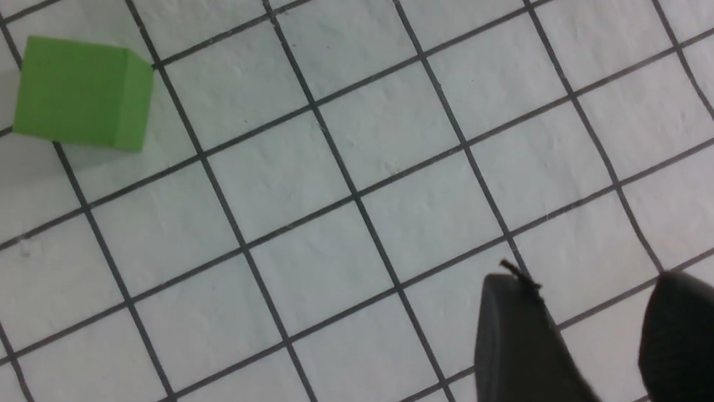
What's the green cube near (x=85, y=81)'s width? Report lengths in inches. 1.8 in
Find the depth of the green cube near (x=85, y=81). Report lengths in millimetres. 221 mm
